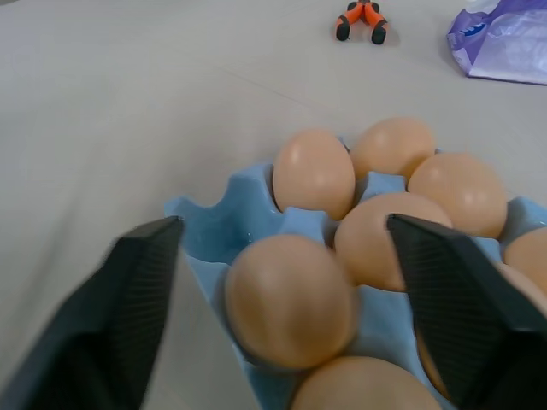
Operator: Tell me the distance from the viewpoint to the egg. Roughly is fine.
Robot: Approximately 4 in.
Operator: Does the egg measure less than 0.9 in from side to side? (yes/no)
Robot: no
